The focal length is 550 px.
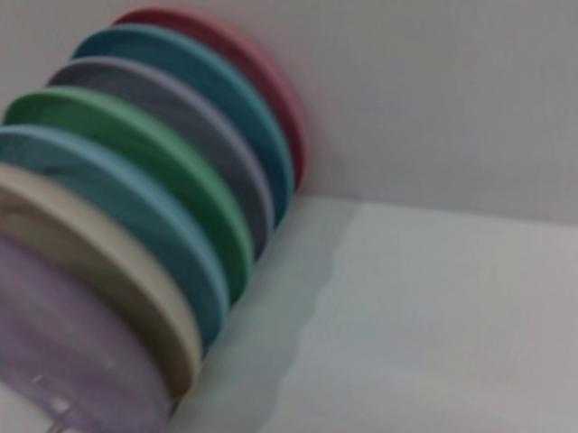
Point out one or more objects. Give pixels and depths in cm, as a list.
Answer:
- grey wall [433,100]: 35.6 cm

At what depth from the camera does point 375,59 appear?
35.1 centimetres

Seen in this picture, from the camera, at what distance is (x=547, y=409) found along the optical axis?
0.30 m

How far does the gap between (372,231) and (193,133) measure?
184mm

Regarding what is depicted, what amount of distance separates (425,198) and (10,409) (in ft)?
1.15

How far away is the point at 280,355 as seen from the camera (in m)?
0.37

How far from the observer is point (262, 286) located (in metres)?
0.42

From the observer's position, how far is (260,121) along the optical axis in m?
0.33

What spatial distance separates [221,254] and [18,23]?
28.2 centimetres

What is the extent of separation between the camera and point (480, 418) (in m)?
0.30

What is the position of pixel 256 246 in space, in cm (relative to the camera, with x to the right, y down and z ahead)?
(-2.6, 1.9, 36.3)

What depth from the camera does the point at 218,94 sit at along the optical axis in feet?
1.05

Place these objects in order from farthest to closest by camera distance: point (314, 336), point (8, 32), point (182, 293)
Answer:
point (8, 32) → point (314, 336) → point (182, 293)

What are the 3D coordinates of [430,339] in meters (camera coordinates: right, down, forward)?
(0.086, 0.077, 0.348)

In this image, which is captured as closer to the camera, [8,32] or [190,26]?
[190,26]

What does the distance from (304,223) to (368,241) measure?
62mm

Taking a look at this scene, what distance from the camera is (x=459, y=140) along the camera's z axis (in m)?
0.37

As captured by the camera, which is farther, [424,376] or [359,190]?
[359,190]
